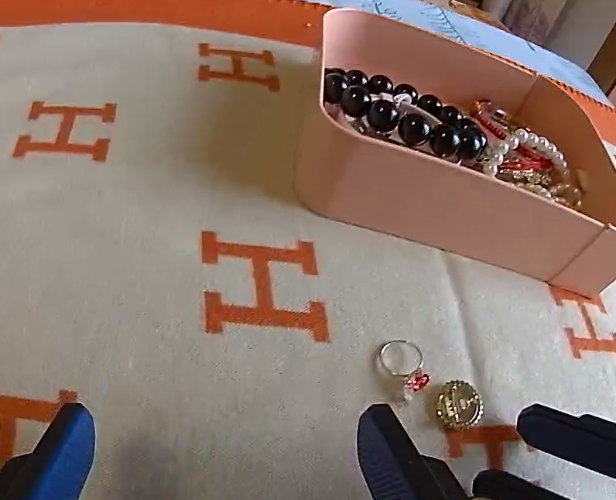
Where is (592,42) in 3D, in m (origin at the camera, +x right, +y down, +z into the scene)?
(0.577, -0.411, 0.753)

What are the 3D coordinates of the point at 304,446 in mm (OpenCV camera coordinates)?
(0, 63, 145)

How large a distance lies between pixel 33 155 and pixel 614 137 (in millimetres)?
466

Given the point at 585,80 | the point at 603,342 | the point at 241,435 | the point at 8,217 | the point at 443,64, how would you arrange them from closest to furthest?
the point at 241,435 < the point at 8,217 < the point at 603,342 < the point at 443,64 < the point at 585,80

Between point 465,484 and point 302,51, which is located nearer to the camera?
point 465,484

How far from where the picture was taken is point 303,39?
0.982 feet

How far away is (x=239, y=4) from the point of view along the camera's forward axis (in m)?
0.311

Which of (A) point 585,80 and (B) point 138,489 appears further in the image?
(A) point 585,80

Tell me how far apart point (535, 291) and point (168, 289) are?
0.173 metres

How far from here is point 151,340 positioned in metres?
0.152

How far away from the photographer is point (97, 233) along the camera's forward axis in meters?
0.171

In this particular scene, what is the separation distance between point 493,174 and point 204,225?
0.152m

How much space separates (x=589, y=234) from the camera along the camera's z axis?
7.66 inches

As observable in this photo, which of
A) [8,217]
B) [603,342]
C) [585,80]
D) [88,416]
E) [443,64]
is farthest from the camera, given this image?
[585,80]

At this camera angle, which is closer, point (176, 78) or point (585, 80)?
point (176, 78)

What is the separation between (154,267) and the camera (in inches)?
6.64

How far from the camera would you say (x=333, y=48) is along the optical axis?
25.6 centimetres

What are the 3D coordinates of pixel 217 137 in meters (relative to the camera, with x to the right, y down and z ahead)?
(-0.041, -0.054, 0.219)

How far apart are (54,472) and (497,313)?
186 mm

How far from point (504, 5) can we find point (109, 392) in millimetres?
1058

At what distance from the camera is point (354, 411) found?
15.7 cm

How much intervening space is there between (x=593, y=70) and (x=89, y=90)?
908mm

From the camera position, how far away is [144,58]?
24.6 cm
